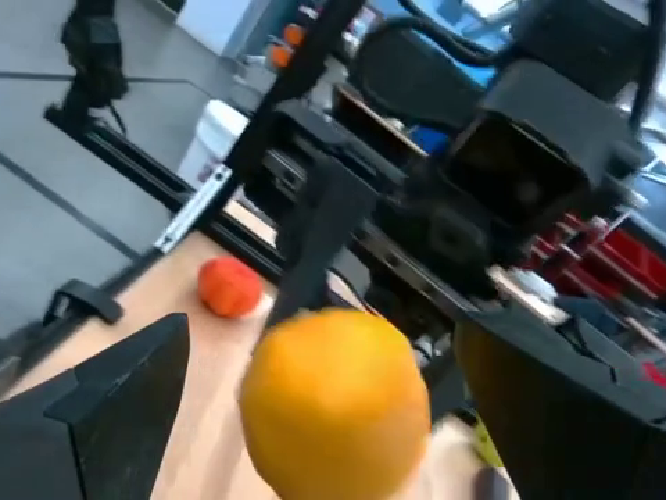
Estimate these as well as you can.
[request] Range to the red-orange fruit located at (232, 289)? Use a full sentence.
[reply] In camera coordinates, the red-orange fruit located at (232, 289) has a depth of 513 mm.
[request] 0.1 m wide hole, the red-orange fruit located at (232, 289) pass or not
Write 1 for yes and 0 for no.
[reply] 1
